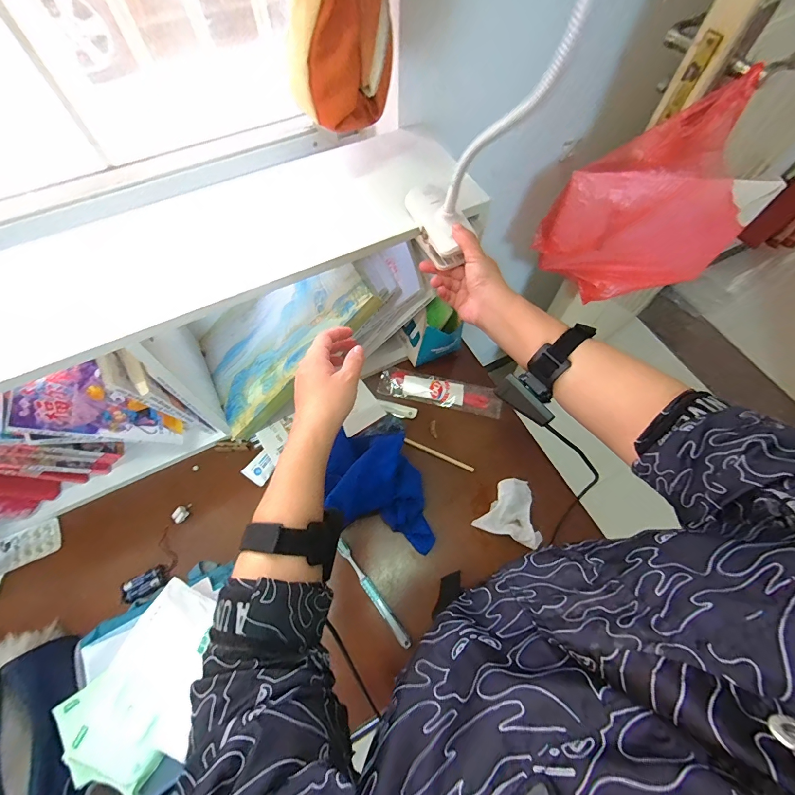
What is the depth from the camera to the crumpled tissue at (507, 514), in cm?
63.9
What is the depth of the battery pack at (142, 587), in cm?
59.2
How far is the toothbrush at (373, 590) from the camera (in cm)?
59.0
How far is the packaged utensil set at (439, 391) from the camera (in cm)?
74.0
